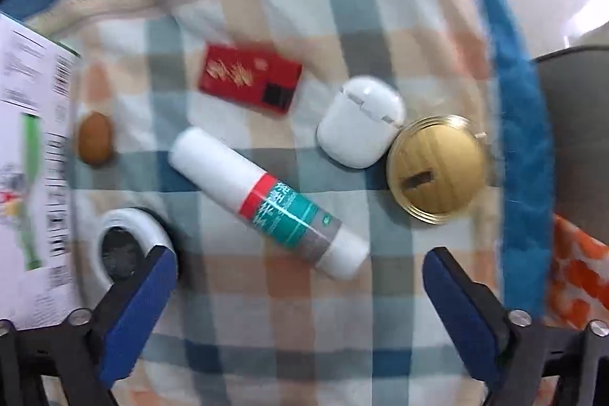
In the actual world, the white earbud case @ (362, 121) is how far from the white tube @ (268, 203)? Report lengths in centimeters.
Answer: 7.2
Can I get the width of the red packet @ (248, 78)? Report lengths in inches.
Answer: 1.5
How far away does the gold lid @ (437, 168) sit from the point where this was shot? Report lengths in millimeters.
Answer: 171
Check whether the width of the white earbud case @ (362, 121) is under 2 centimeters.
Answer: No.
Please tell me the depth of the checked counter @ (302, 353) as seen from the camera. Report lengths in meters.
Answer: 0.196
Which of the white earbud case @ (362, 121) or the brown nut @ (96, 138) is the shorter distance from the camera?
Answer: white earbud case
